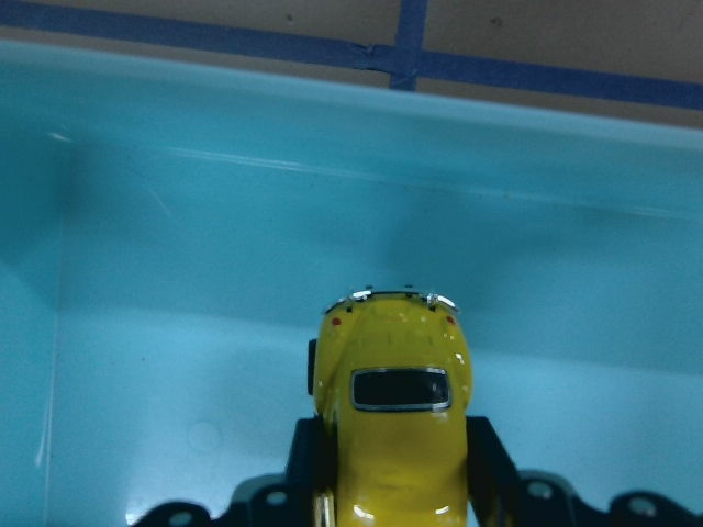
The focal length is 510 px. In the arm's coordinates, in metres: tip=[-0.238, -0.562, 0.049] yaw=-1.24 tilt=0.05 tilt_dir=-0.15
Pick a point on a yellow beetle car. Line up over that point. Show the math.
Yellow beetle car: pixel (395, 406)
Going straight down, the gripper lands at: (391, 447)
Gap right in the picture ~ -0.001 m
Gap up in the picture ~ 0.022 m
Picture right, in the arm's axes = (cos(yaw), sin(yaw)) = (cos(-1.24), sin(-1.24)) = (0.325, -0.946)
Picture up, in the arm's axes = (-sin(yaw), cos(yaw)) = (0.946, 0.325)
Move = gap right * picture right + gap up * picture up = -0.001 * (0.325, -0.946) + 0.022 * (0.946, 0.325) = (0.020, 0.008) m
Target = tip + move = (-0.238, -0.562) + (0.020, 0.008) = (-0.218, -0.554) m
Distance to move = sqrt(0.020**2 + 0.008**2) = 0.022 m
Lined up already (within 0.02 m)? 0.022 >= 0.02, so no
